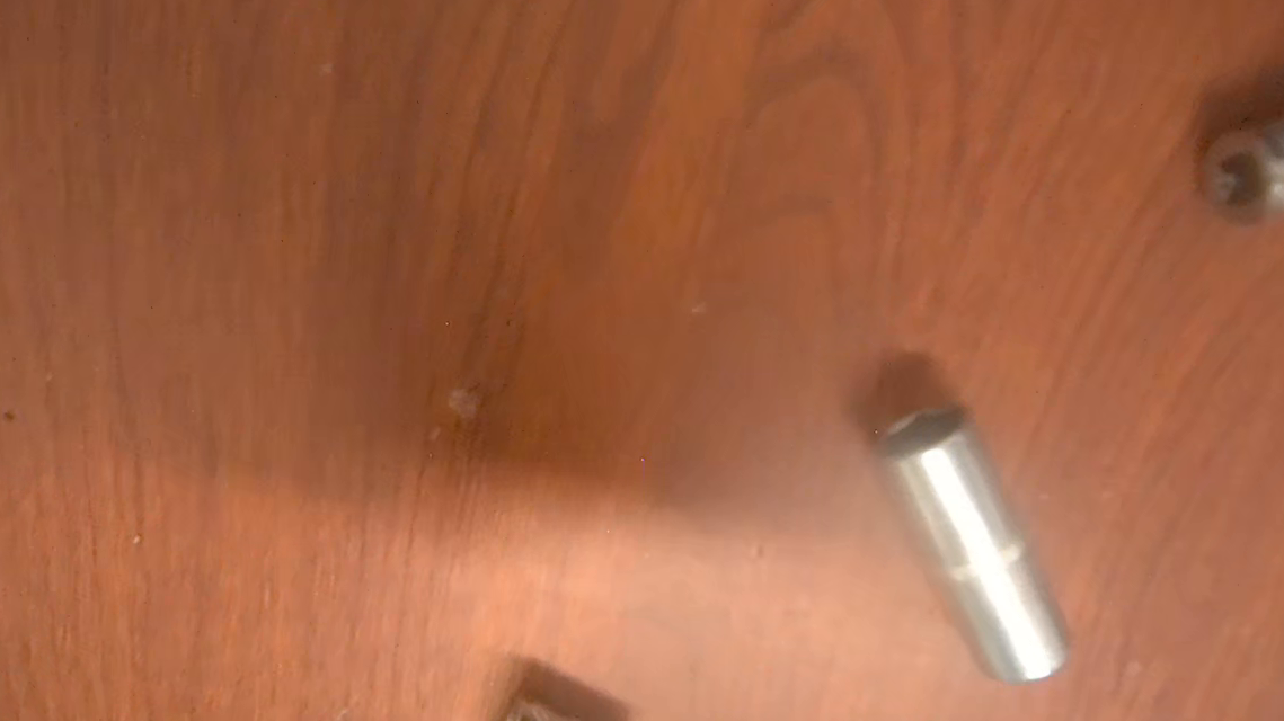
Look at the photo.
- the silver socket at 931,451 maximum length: 2.0in.
